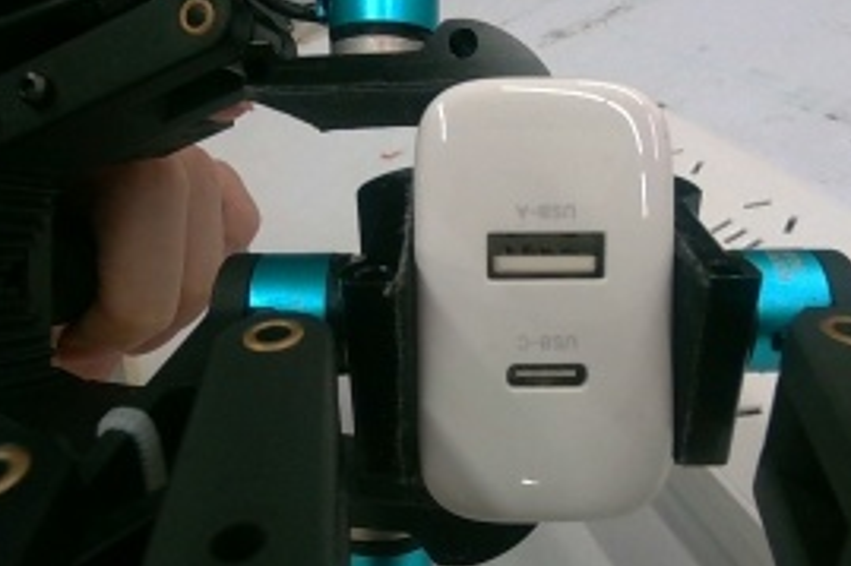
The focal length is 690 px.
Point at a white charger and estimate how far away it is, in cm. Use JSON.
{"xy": [545, 159], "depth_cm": 8.4}
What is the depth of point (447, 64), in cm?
9.7
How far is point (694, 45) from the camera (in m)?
0.36
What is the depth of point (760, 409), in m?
0.16
